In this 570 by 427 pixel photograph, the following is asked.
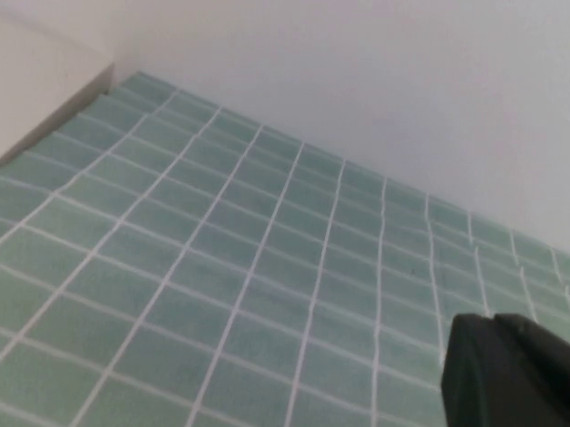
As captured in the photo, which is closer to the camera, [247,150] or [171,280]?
[171,280]

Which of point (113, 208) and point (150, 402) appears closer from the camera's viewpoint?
point (150, 402)

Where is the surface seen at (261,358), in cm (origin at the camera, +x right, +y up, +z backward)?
(-1.4, -8.7, -32.9)

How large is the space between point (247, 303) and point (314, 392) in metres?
0.076

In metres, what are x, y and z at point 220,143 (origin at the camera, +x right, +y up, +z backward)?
(-0.064, 0.069, -0.542)

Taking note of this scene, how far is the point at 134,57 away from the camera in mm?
543

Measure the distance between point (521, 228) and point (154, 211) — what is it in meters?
0.372

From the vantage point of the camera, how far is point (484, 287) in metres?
0.464

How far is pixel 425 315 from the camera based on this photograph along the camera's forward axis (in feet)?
1.335

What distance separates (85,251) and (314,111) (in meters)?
0.274

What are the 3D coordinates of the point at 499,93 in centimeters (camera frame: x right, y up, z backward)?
(19.4, 10.8, -50.5)

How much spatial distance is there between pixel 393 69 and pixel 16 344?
1.257ft

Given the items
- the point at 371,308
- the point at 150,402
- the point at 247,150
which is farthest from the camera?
the point at 247,150

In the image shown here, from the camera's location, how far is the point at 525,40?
479 mm

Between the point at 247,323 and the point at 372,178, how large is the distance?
0.285 meters

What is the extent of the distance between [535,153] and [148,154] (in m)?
0.361

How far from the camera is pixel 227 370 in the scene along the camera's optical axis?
1.031 ft

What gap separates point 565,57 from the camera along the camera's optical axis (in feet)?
1.579

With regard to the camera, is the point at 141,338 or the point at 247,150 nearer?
the point at 141,338

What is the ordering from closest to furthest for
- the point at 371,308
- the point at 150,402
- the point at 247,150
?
1. the point at 150,402
2. the point at 371,308
3. the point at 247,150

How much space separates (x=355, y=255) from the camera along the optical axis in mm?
448

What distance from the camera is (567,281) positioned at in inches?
20.26

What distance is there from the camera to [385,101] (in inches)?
20.73
